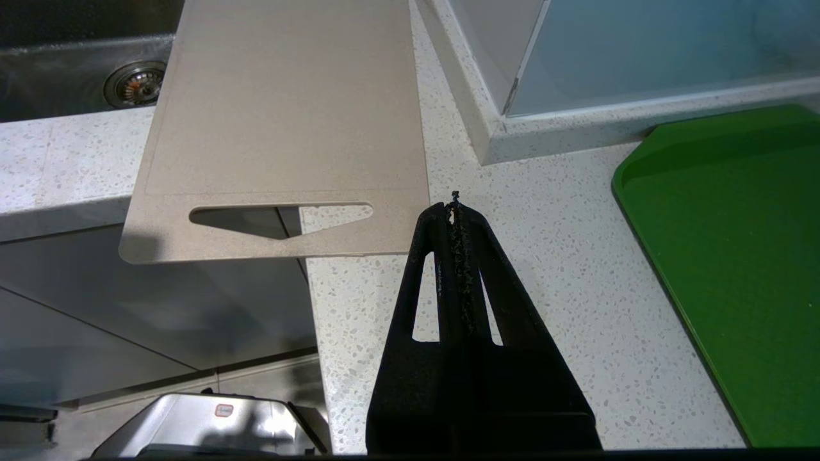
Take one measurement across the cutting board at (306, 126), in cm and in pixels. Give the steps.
Real size ≈ 24.9 cm
Endpoints: (150, 132), (420, 122)
Size in the image = sqrt((420 - 150)^2 + (132 - 122)^2) = 270 px
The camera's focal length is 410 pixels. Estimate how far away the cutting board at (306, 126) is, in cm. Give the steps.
Depth = focal length * real size / size in the image = 410 * 24.9 / 270 = 37.8 cm
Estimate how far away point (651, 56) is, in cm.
33.5
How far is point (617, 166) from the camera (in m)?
0.384
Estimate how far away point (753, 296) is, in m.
0.331
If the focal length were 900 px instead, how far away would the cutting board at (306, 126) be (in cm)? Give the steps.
Depth = focal length * real size / size in the image = 900 * 24.9 / 270 = 83.0 cm
